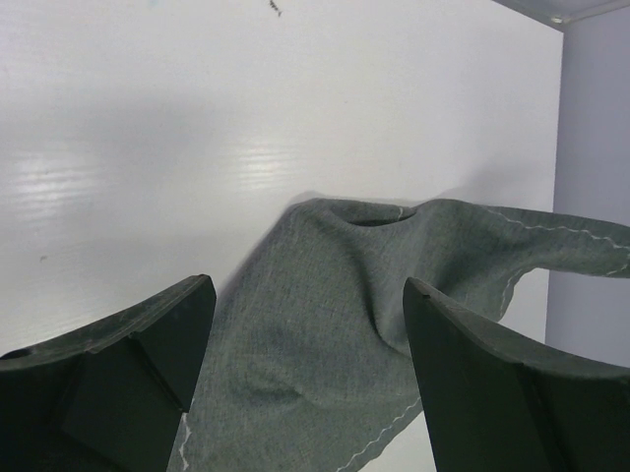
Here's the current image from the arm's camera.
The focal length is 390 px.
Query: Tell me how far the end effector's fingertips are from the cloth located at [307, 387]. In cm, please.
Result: Close to 19.5 cm.
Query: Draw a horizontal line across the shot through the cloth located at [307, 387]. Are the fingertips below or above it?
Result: In the shot, the fingertips are above the cloth located at [307, 387].
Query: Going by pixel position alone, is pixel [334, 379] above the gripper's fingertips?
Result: No.
